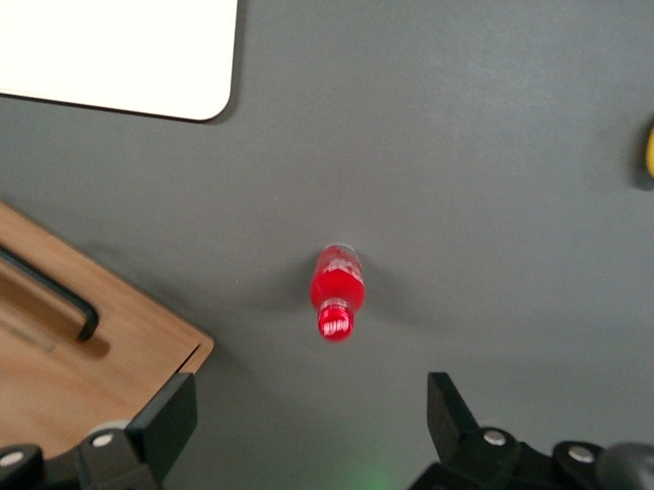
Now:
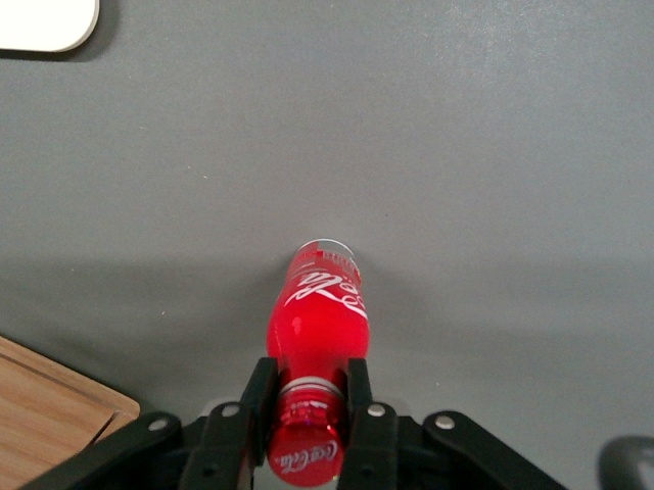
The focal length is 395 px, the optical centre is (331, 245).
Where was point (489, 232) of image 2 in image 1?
[449, 250]
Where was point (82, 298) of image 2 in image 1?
[187, 267]
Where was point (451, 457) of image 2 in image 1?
on the gripper
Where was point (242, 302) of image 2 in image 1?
[288, 280]
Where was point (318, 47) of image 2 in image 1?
[353, 129]
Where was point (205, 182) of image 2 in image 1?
[275, 202]
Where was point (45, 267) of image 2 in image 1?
[168, 246]
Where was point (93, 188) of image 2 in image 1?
[206, 199]
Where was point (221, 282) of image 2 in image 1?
[276, 266]
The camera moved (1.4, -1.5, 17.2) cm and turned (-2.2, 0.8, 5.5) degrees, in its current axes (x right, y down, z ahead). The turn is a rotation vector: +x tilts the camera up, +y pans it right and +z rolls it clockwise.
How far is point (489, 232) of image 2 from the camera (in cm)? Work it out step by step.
In image 1: (449, 250)
Lens distortion: small
With the camera's turn undone = (449, 250) rotated by (2.2, -0.8, -5.5) degrees = (442, 224)
Shift in x = 442 - 489 = -47 px
Pixels from centre = 442 - 331 = 111 px
Depth = (focal length * move right - pixels from centre * move ahead) / shift = (395 * 1.4 - 111 * 17.2) / (-47) = (553 - 1909.2) / (-47) = -1356.2 / (-47) = 28.9 cm
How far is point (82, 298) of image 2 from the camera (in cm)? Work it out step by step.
In image 1: (187, 267)
Lens distortion: small
With the camera's turn undone = (187, 267) rotated by (2.2, -0.8, -5.5) degrees = (183, 266)
Shift in x = 183 - 82 = 101 px
Pixels from centre = 183 - 331 = -148 px
Depth = (focal length * move right - pixels from centre * move ahead) / shift = (395 * 1.4 - (-148) * 17.2) / 101 = (553 - (-2545.6)) / 101 = 3098.6 / 101 = 30.7 cm
